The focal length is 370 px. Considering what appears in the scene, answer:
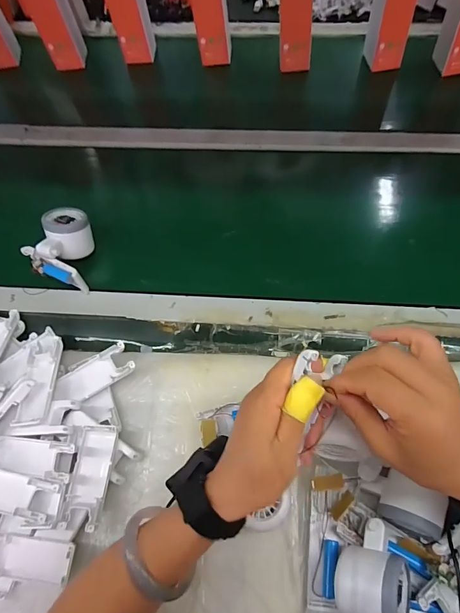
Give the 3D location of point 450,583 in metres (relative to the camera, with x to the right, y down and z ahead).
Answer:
(0.193, 0.244, 0.279)

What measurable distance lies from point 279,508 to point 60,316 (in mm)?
375

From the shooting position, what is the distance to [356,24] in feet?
2.817

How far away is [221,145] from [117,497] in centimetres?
58.9

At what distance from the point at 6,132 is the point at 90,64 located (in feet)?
0.936

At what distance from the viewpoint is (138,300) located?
0.523 meters

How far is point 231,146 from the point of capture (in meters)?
0.697

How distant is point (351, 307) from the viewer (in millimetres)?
487

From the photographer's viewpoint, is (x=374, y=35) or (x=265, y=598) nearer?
(x=265, y=598)

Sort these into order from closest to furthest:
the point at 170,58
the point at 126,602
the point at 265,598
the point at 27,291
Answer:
the point at 126,602
the point at 265,598
the point at 27,291
the point at 170,58

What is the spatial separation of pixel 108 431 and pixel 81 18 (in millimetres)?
896

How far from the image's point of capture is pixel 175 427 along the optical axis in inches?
16.48

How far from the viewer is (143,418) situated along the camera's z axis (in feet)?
1.404

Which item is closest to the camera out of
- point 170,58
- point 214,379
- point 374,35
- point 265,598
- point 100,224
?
point 265,598

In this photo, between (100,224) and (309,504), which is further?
(100,224)

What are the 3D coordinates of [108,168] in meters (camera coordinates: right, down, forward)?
(-0.371, -0.411, 1.261)

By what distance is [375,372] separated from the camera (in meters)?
0.239

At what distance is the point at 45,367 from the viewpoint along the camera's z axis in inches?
17.57

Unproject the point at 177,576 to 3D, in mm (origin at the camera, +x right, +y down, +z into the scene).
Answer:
(-41, 218, 273)

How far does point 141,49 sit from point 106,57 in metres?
0.141

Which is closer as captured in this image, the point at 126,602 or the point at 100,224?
the point at 126,602

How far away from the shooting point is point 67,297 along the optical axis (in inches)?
21.07

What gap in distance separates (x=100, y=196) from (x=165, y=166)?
231 mm
